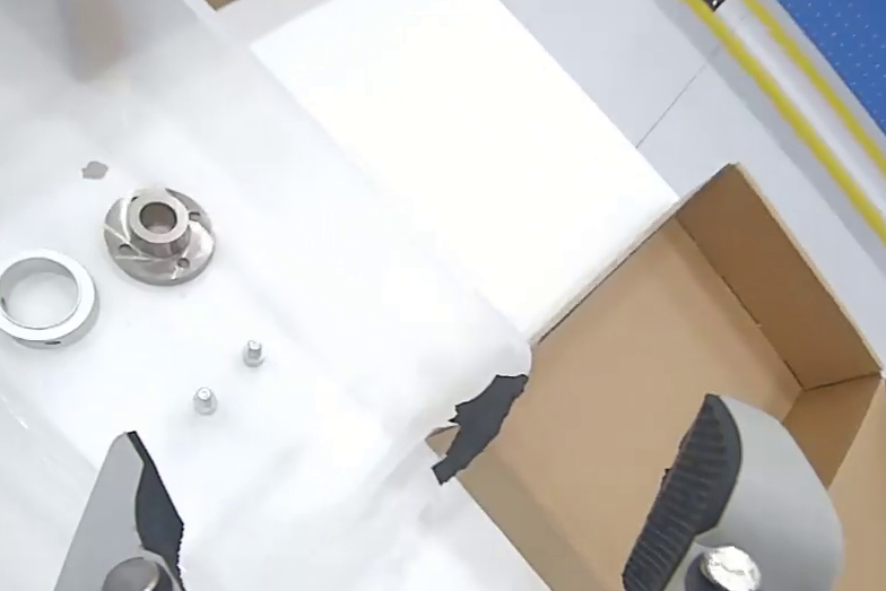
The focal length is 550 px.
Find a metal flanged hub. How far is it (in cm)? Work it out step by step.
Pixel: (155, 233)
Edge pixels: (110, 254), (207, 220)
Size in the image = sqrt((207 - 110)^2 + (254 - 220)^2) = 103 px
Physical size ≈ 5.6 cm
Depth = focal length * physical size / size in the image = 550 * 5.6 / 103 = 29.9 cm
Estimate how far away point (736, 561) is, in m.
0.08
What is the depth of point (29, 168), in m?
0.29
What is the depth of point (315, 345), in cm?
33.2
